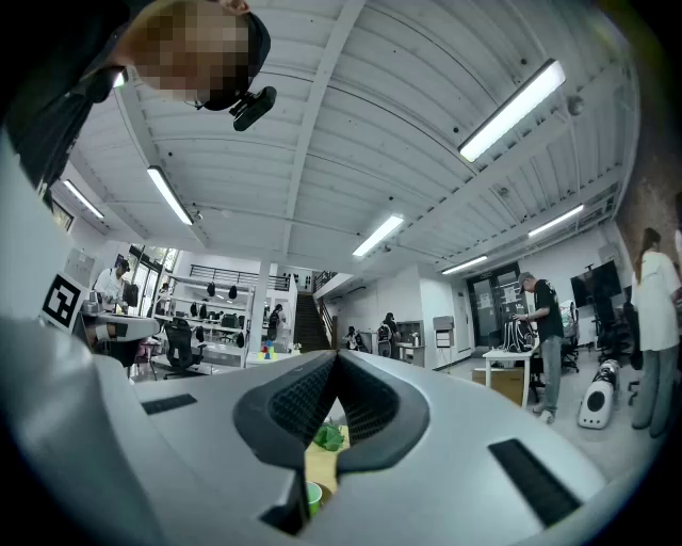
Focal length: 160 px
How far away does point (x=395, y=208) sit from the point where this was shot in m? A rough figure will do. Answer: 2.3
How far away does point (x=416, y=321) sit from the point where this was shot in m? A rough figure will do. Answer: 3.7
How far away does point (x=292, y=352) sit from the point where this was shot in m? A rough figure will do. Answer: 2.2
